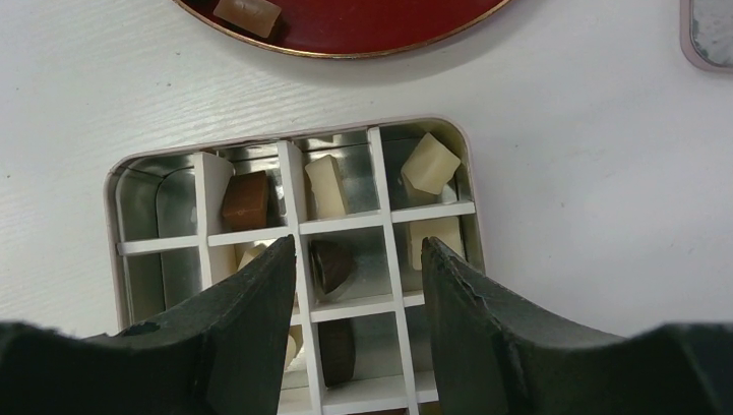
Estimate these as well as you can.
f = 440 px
Q1. Depth to the surface at 635,305, please. No need to be exact.
A1. 26 centimeters

Q2. how much deeper in the frame is the surface at 271,411 than the surface at 138,334
No need to be exact.
A2. 4 centimeters

Q3. Is it more than 40 centimeters from the camera to the surface at 74,258? True or false?
A3. false

Q4. how far away is the surface at 248,110 from the camera in this shot
No need to be exact.
A4. 27 centimeters

Q5. Quick one: depth of the surface at 109,270? No need to be exact.
A5. 27 centimeters

Q6. Say the depth of the surface at 15,263. No need to be exact.
A6. 27 centimeters

